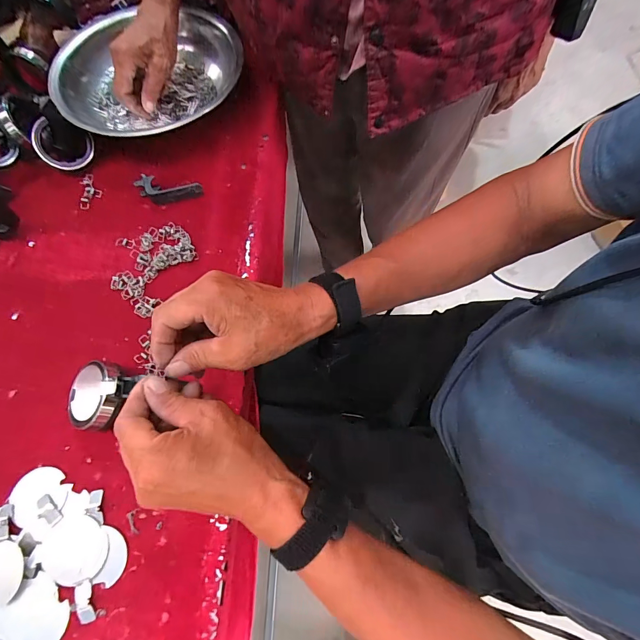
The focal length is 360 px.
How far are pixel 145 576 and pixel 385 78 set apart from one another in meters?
0.579

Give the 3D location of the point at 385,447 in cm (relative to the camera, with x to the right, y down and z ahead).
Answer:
(7.8, 15.6, 42.5)

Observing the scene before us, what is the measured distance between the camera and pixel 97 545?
0.316 metres

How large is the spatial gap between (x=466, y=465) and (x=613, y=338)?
204 mm

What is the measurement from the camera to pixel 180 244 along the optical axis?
1.455ft

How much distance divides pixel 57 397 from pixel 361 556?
1.166 feet

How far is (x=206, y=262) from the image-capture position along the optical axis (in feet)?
1.449

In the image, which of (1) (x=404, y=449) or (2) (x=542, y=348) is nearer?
(2) (x=542, y=348)

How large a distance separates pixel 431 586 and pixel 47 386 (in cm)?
42.3

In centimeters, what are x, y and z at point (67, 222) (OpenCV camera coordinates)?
(-33.0, -12.5, 46.2)

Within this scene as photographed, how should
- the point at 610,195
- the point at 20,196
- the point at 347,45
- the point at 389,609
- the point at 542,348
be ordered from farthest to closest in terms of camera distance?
the point at 20,196
the point at 347,45
the point at 542,348
the point at 610,195
the point at 389,609

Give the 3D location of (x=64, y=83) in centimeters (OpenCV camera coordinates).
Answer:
(-33.0, -30.1, 46.8)

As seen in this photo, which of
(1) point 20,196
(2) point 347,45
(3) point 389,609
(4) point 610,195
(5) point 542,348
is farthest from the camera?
(1) point 20,196

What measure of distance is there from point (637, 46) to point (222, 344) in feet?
6.700

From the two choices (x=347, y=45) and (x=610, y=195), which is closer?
(x=610, y=195)

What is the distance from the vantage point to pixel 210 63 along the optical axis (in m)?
0.520

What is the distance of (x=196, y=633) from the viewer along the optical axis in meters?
0.291

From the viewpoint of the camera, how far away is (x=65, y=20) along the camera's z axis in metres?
0.543

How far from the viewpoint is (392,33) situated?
0.398m

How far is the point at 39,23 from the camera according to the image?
20.53 inches

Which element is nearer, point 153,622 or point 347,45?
point 153,622

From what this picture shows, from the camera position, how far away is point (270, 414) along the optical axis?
435mm

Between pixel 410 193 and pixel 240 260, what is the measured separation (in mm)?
375
